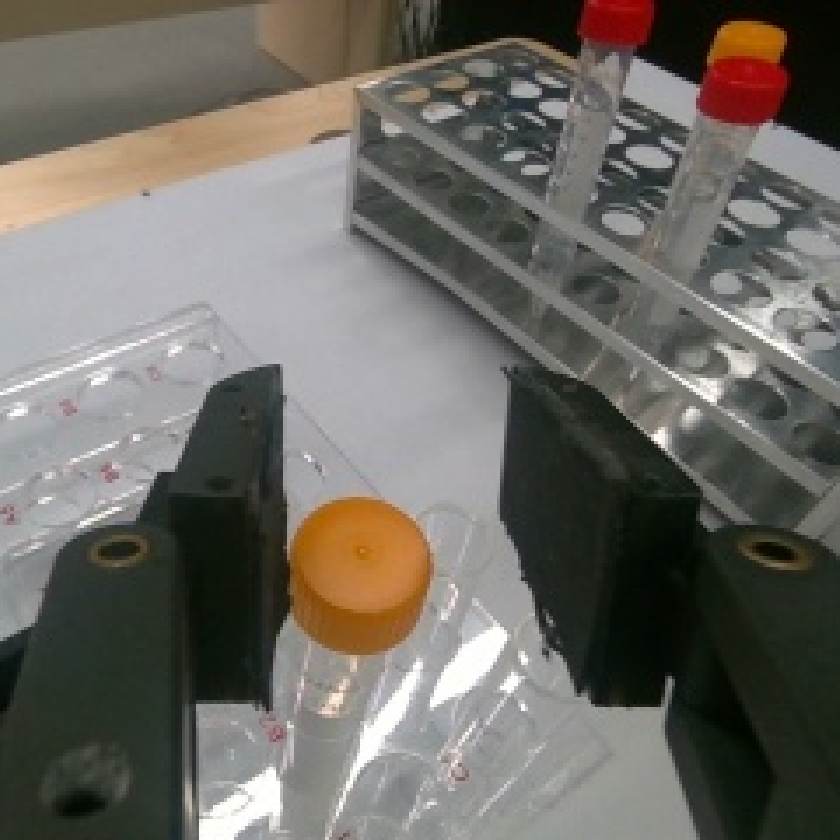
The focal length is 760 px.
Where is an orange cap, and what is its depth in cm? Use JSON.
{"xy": [358, 568], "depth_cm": 10.7}
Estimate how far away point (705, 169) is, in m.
0.224
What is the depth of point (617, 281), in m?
0.279
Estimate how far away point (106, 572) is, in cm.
7.1
